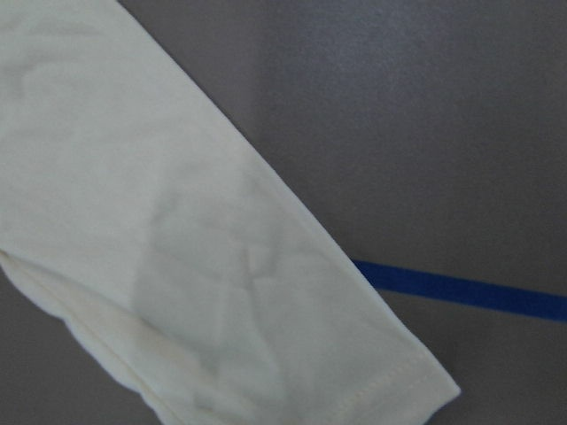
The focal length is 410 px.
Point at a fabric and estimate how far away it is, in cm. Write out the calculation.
Position in the image: (151, 230)
Edge pixels: (76, 337), (267, 164)
Apparent span = √((267 - 76)² + (337 - 164)²) = 258 px
Actual span ≈ 11.0 cm
Depth = focal length · actual span / apparent span = 410 · 11.0 / 258 = 17.5 cm
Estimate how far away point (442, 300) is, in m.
0.164
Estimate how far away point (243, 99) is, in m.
0.171
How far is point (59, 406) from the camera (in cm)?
17.6
